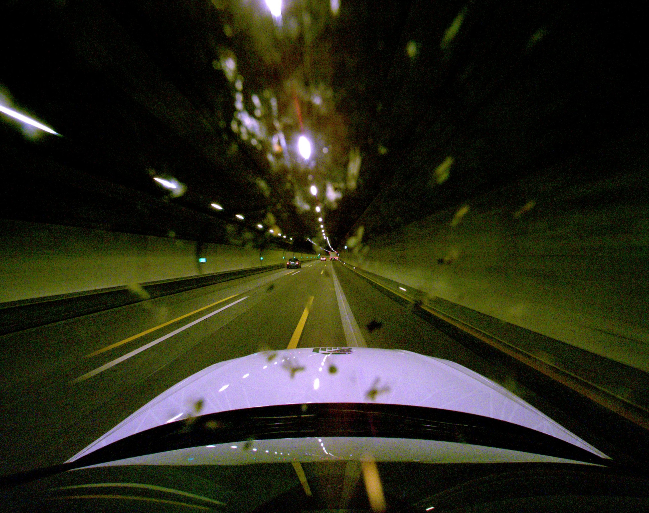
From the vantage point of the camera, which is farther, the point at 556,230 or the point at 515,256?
the point at 515,256

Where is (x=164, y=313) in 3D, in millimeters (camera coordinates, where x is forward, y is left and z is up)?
(6893, 4666, -1633)

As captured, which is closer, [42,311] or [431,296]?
[42,311]

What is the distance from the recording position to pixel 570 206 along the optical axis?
13.3 ft

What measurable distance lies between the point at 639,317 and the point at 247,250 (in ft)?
115

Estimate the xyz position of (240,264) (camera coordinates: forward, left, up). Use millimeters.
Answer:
(32113, 11671, -1273)

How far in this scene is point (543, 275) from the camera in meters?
4.53

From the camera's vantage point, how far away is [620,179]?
332 cm

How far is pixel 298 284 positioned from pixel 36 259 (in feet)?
36.1

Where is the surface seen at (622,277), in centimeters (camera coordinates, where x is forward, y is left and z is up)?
(333, -403, -30)

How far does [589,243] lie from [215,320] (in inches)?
293

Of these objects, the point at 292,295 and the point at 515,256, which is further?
the point at 292,295

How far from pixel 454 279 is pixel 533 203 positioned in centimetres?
336

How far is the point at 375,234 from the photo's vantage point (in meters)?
19.7

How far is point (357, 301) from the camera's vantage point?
8.19 metres

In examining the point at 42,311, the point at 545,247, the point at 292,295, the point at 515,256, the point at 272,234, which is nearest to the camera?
the point at 545,247

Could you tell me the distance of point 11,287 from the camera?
29.1ft

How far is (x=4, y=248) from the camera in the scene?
345 inches

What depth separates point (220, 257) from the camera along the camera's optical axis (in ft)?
86.6

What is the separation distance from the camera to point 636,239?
3.22m

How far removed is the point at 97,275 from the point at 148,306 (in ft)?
24.5

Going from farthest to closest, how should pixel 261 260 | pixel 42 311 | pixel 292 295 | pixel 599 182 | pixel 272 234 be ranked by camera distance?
1. pixel 261 260
2. pixel 272 234
3. pixel 292 295
4. pixel 42 311
5. pixel 599 182

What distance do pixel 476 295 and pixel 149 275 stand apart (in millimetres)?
18081
